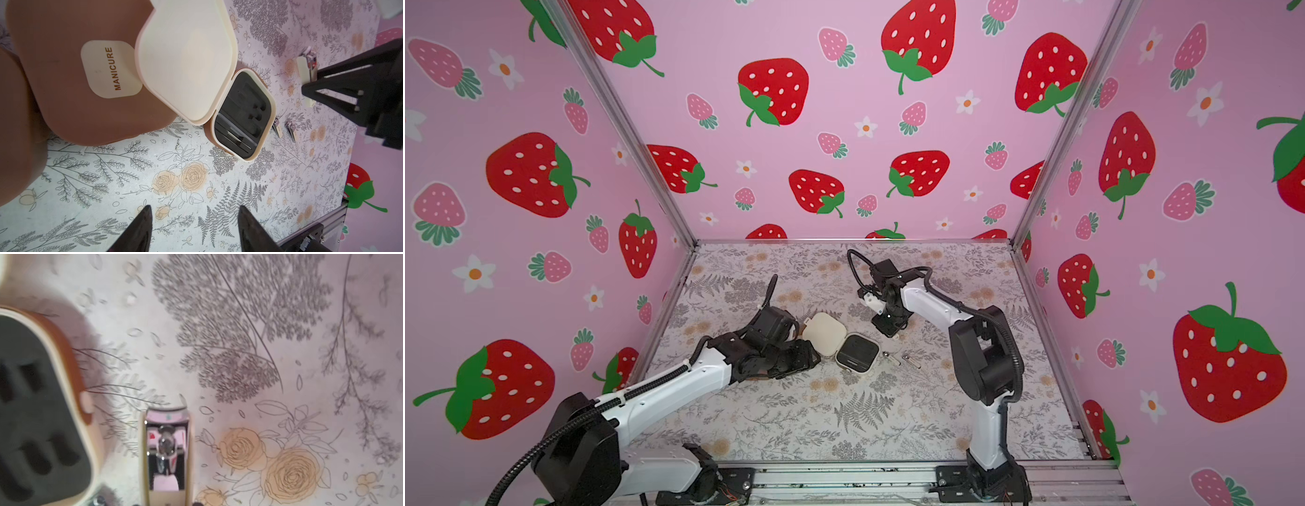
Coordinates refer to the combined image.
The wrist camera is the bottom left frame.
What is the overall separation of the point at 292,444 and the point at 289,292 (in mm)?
86

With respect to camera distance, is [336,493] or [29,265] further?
[336,493]

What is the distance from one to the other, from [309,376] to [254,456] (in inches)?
2.22

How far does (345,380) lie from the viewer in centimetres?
15.0

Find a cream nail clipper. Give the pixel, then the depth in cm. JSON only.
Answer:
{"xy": [167, 439], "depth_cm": 7.9}

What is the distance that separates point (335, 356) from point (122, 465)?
14.3 centimetres

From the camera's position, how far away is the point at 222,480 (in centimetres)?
14.8

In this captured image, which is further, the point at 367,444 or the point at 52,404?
the point at 367,444

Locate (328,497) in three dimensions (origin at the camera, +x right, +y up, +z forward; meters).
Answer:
(0.087, -0.077, 0.166)

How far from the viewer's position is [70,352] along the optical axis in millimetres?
111

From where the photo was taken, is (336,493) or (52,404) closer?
(52,404)

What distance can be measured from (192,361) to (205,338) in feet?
0.046

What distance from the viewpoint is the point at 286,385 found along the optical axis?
0.143 metres

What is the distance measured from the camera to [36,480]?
11.5cm

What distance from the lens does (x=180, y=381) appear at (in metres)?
0.130

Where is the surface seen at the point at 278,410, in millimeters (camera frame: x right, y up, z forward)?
(46, -18, 145)

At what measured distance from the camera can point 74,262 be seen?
0.108 meters

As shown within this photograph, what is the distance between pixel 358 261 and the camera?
0.138 metres
